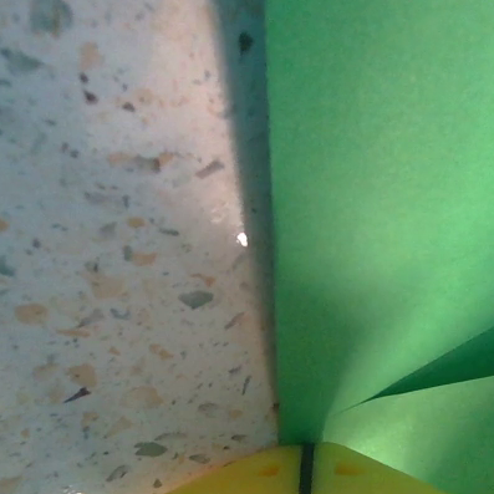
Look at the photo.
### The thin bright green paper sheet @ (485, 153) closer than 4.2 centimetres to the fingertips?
No

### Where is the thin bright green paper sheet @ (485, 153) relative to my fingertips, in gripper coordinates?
2.6 centimetres to the right, 5.8 centimetres up, 0.6 centimetres forward

